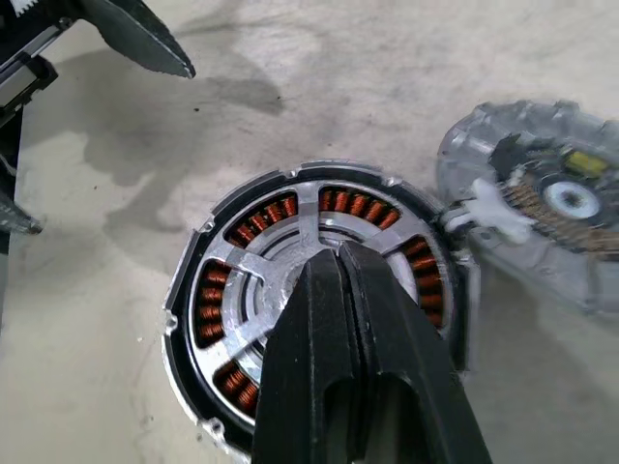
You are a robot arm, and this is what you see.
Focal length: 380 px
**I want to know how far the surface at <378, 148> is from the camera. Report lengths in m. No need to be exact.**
0.17 m.

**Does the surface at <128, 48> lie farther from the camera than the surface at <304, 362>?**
Yes.

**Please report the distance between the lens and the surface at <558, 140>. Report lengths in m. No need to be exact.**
0.14 m.

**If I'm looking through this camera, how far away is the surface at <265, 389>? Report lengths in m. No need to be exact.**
0.06 m.

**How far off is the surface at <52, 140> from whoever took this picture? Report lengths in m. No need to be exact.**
0.21 m.

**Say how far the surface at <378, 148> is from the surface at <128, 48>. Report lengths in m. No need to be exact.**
0.12 m.

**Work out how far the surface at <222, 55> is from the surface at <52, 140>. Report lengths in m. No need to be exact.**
0.11 m.

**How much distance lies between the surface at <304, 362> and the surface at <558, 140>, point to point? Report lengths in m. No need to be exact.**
0.13 m.

